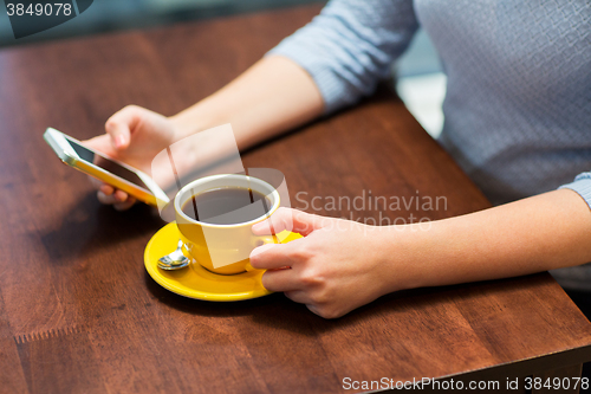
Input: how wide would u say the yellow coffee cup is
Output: Approx. 3.7 inches.
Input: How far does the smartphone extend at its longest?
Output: Approx. 5.5 inches.
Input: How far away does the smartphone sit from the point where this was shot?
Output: Approx. 31.9 inches.
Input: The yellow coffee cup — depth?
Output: Approx. 28.1 inches.
